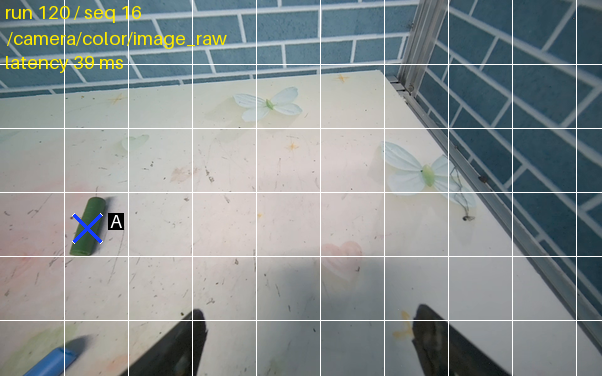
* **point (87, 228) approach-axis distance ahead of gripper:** 9.8 centimeters
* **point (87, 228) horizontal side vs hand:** Left
